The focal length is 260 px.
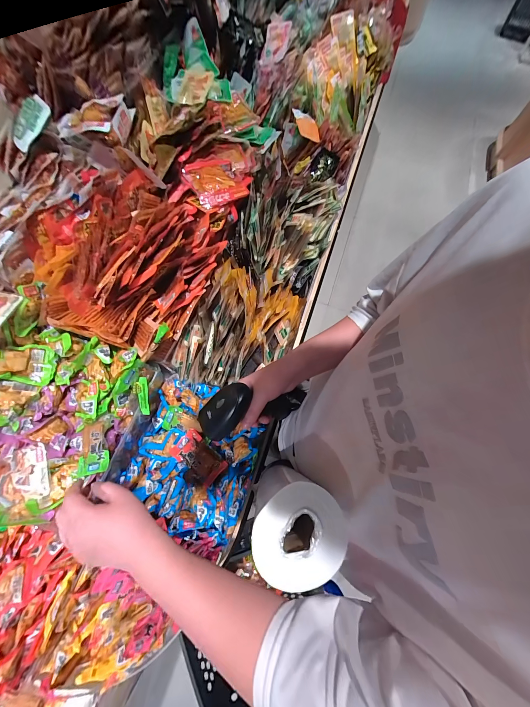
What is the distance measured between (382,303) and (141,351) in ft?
1.359

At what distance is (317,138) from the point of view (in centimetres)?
80.0

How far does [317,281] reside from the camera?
93.3 centimetres

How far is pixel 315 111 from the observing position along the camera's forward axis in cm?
84.5

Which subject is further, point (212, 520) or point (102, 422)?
point (212, 520)

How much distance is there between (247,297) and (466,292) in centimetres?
51.7

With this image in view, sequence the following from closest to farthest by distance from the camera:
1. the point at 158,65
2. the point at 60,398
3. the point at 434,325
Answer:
1. the point at 434,325
2. the point at 60,398
3. the point at 158,65

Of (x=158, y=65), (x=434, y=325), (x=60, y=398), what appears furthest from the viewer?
(x=158, y=65)

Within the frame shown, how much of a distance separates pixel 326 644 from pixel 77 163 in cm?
83.9

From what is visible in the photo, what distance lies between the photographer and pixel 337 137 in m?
0.836

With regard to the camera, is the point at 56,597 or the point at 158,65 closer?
the point at 56,597

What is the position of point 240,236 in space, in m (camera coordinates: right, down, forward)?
(-0.064, -0.309, 0.684)

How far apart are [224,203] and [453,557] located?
67.0 centimetres

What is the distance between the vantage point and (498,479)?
164mm

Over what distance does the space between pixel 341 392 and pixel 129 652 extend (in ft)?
1.839

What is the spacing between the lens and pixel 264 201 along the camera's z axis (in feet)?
2.182

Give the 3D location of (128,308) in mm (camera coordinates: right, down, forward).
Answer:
(-263, -86, 499)

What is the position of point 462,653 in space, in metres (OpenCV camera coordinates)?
(0.136, 0.207, 0.179)

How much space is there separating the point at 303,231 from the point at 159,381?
0.501 metres

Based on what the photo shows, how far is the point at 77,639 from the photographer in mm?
462

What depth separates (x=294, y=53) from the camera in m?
0.764

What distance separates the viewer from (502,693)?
15.3cm

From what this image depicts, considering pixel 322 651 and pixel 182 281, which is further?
pixel 182 281
